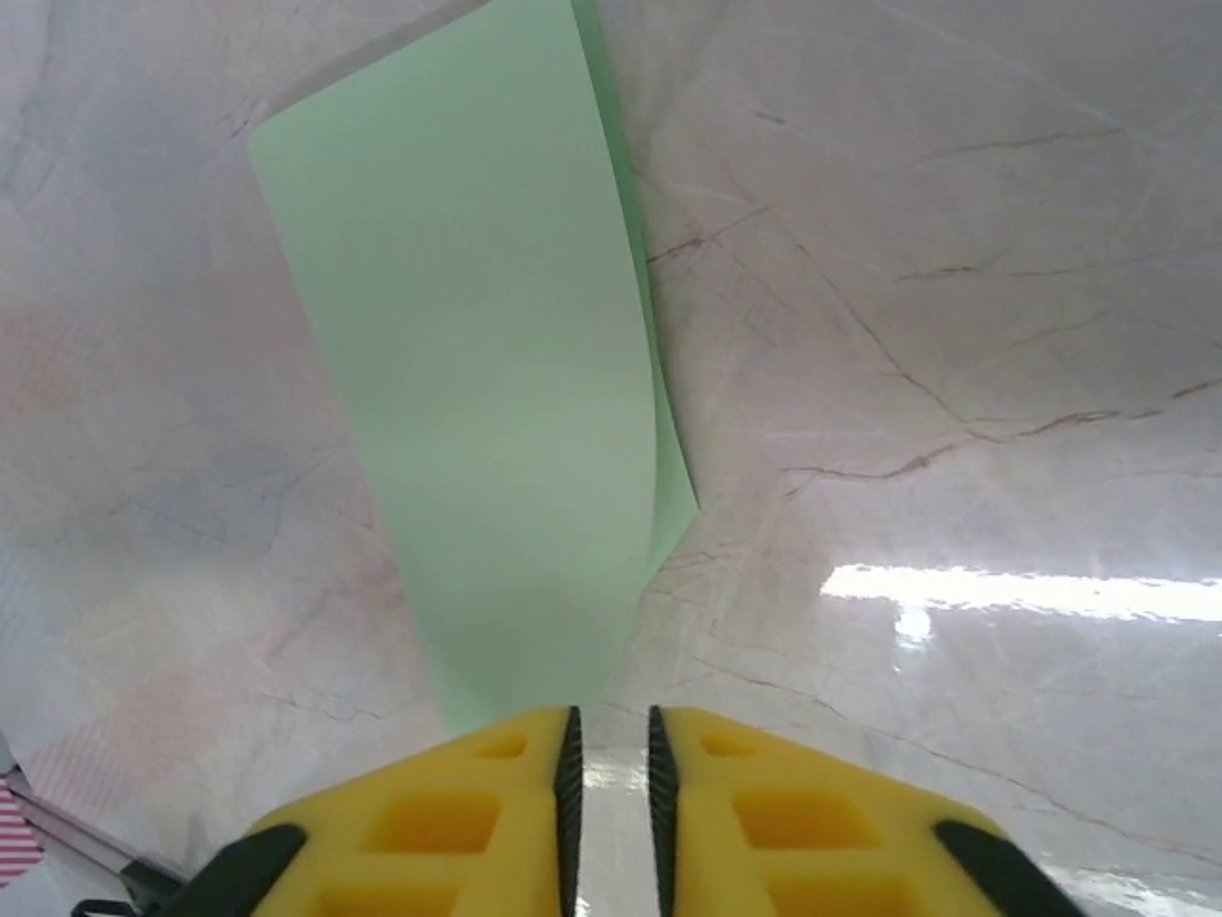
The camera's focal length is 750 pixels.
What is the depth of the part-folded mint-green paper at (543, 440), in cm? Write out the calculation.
Physical span ≈ 14.1 cm
Edges: (409, 47), (619, 659)
Span in pixels = √((619 - 409)² + (659 - 47)²) = 647 px
Depth = focal length × physical span / span in pixels = 750 × 14.1 / 647 = 16.3 cm
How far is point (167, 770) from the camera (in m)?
0.385
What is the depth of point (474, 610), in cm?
20.3
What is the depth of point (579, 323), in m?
0.152
